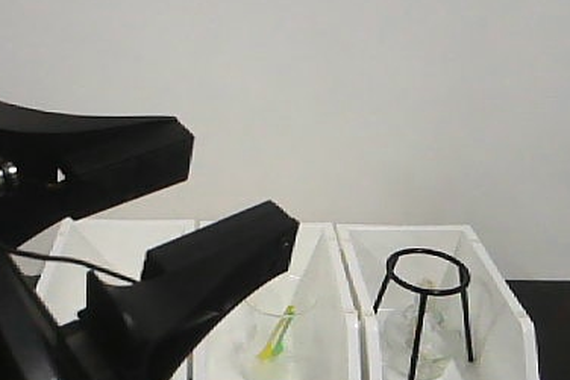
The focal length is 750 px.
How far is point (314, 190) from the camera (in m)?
0.91
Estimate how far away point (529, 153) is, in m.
0.89
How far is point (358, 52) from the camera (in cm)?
83.9
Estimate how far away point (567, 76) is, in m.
0.85
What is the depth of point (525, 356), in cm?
68.8
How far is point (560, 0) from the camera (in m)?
0.82
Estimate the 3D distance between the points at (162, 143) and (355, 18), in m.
0.63
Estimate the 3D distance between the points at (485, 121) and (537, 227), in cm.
16.5
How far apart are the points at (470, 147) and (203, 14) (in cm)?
35.2
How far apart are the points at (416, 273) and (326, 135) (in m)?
0.19
